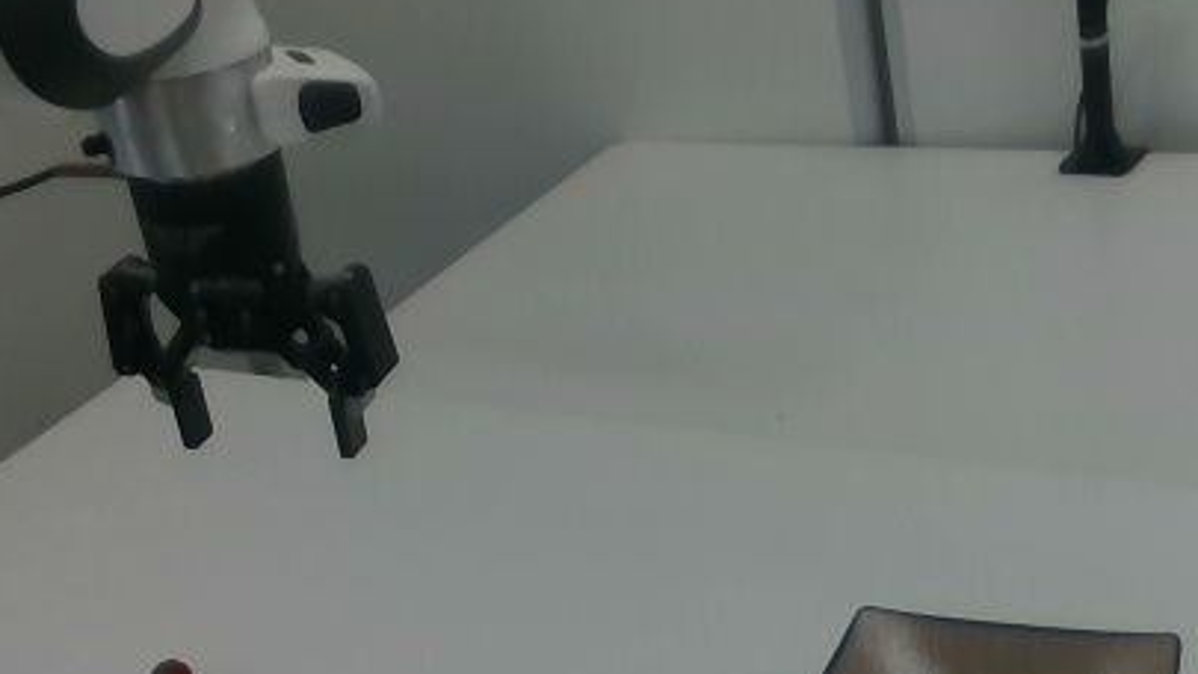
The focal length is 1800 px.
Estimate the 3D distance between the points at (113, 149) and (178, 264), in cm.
6.2
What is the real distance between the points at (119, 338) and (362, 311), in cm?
13.7
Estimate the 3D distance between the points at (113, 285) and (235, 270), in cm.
8.7
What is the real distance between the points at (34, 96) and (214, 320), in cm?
20.0
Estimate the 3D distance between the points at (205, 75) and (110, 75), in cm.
8.1
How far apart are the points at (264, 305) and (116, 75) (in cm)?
17.8
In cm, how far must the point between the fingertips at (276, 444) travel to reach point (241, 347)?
6.6
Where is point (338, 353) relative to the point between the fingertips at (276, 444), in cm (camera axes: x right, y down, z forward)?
4.1, -4.7, -3.4
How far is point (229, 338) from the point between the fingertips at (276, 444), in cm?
7.1
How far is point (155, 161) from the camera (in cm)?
84.4
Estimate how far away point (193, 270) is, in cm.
88.1
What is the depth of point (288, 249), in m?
0.902
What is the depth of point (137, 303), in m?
0.935
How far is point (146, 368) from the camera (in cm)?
96.0
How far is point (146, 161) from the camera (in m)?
0.845
